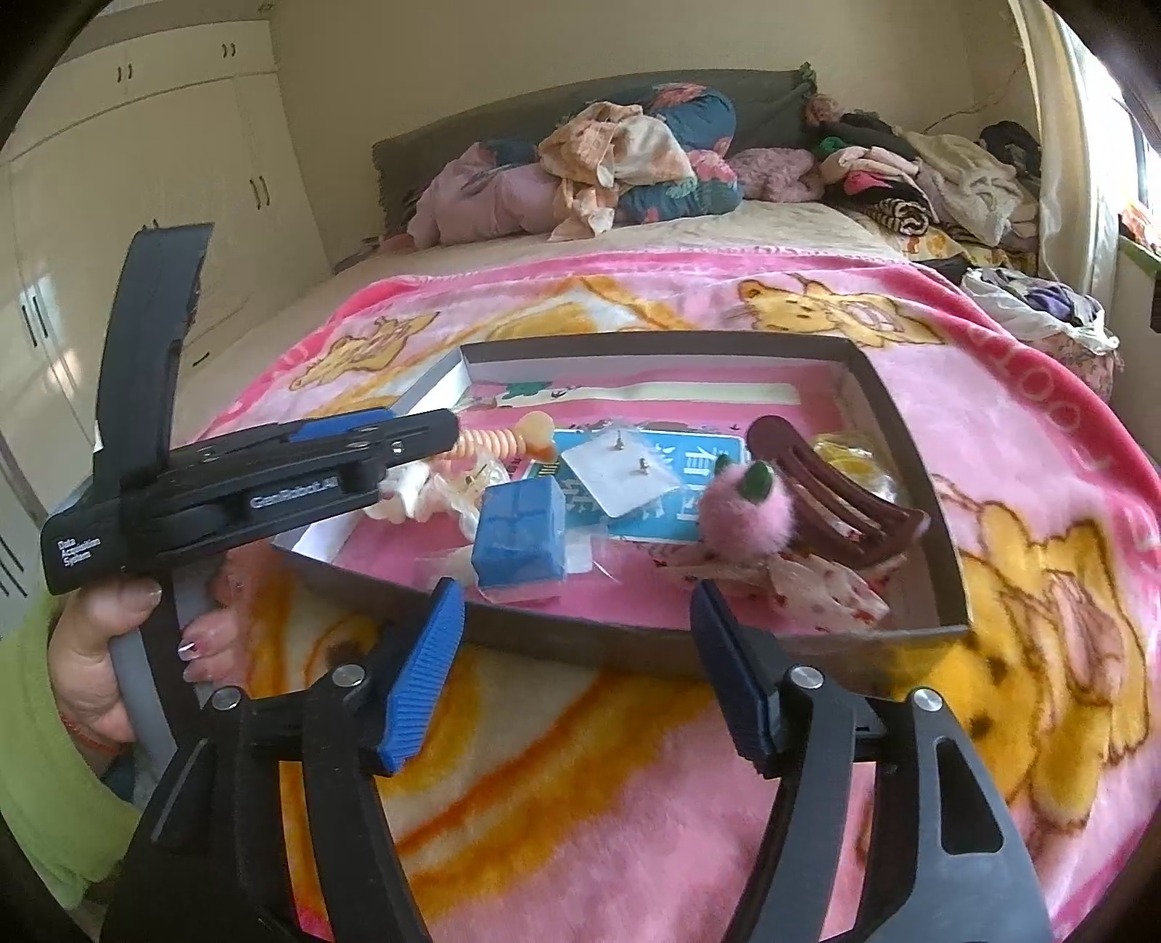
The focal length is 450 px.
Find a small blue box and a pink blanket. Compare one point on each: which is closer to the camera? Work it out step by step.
Small blue box: pixel (517, 548), depth ≈ 14.9 cm
Pink blanket: pixel (566, 804), depth ≈ 12.3 cm
Depths: 12.3 < 14.9
Closer to the camera: pink blanket
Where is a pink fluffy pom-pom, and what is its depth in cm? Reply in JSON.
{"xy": [744, 508], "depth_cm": 15.0}
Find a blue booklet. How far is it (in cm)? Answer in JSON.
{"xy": [691, 453], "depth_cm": 24.3}
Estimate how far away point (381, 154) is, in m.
1.74
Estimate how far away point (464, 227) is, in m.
1.24
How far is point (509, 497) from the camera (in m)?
0.17
